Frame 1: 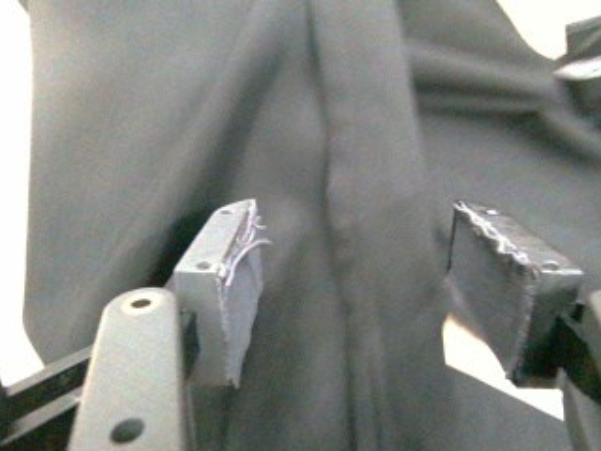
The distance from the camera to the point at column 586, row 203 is sixteen centimetres.
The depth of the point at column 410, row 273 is thirteen centimetres.
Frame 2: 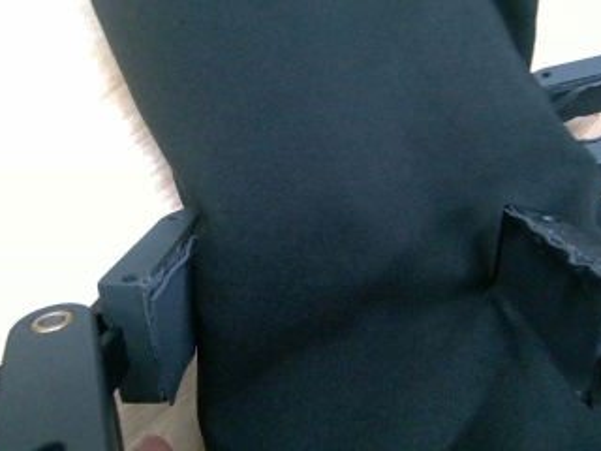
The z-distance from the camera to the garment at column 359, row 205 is eleven centimetres.
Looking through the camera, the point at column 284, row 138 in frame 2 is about ten centimetres away.
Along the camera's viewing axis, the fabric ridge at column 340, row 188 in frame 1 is fourteen centimetres out.
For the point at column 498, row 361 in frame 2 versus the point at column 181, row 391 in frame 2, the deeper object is the point at column 498, row 361 in frame 2.
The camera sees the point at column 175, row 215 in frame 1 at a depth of thirteen centimetres.
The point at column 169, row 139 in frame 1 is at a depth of fourteen centimetres.
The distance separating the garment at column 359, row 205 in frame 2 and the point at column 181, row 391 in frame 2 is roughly six centimetres.
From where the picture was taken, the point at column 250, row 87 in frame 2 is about ten centimetres away.
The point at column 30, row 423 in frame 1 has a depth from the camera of six centimetres.
